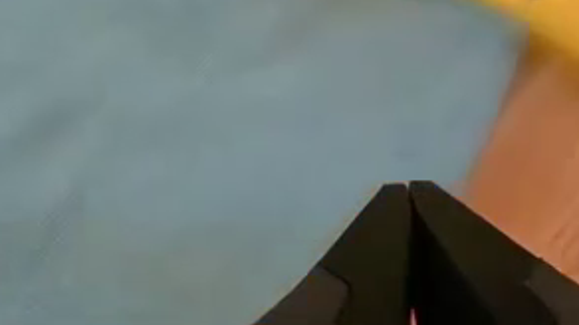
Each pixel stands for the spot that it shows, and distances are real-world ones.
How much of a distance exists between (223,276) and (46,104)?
2.69 inches

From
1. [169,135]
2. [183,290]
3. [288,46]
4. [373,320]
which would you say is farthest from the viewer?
[288,46]

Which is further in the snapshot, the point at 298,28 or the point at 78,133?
the point at 298,28

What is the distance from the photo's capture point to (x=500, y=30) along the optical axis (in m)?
0.220

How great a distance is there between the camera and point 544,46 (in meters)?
0.220

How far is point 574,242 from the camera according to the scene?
18.2cm

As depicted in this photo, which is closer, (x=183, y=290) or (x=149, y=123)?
(x=183, y=290)

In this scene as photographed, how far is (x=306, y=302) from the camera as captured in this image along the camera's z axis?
6.6 cm

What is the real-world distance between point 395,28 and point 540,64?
5.3 cm

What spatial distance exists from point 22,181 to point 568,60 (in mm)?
177

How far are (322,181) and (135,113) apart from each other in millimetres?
55

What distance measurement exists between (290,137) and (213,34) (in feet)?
0.143

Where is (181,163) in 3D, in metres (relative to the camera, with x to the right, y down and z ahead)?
(-0.029, 0.000, 0.177)

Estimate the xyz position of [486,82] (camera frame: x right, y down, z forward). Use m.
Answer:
(0.066, -0.027, 0.208)

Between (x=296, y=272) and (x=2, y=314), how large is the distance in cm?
6.7

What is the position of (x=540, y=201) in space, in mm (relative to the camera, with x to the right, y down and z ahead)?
(75, 11, 187)

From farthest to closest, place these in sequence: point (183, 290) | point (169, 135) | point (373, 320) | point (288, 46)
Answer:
point (288, 46) > point (169, 135) > point (183, 290) > point (373, 320)

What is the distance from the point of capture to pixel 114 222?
0.166 metres

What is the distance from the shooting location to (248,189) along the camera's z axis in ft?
0.577

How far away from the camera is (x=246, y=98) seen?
0.626 feet

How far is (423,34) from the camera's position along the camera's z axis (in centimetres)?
21.5

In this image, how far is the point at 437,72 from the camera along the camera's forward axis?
20.7 centimetres

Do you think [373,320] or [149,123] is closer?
[373,320]
